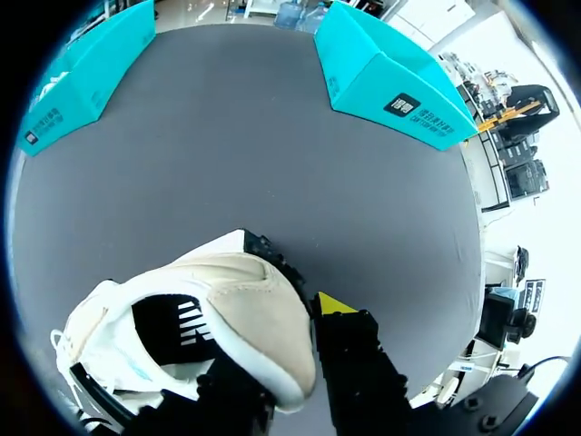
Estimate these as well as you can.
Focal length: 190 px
Question: Tell me the distance from the viewpoint to the point at (292, 156).
Options: 46.9 cm | 24.4 cm
Answer: 24.4 cm

Question: Depth of the point at (340, 259) from the viewer?
Options: 253.5 cm | 24.6 cm | 116.5 cm | 53.6 cm
Answer: 24.6 cm

Question: Find the real distance, not the image one, between the point at (181, 195) and the point at (292, 156).
Options: 38.9 cm | 24.3 cm | 15.2 cm
Answer: 15.2 cm

Question: Given 45 cm, is the point at (181, 195) nearer the camera than that?
Options: No | Yes
Answer: Yes

Question: From where this photo was taken, how far away is the point at (293, 222)?
Options: 32.7 cm | 46.3 cm | 16.4 cm | 23.2 cm
Answer: 23.2 cm

Question: Can you estimate how far the point at (293, 222) is from the point at (340, 259)?
Options: 7.9 cm | 1.8 cm | 3.7 cm
Answer: 7.9 cm

Question: Which of the point at (152, 179) and the point at (380, 249) is the camera farther from?
Options: the point at (380, 249) | the point at (152, 179)
Answer: the point at (380, 249)

Question: Tell me the distance from the viewpoint to the point at (181, 189).
Options: 19.0 cm | 28.7 cm
Answer: 19.0 cm

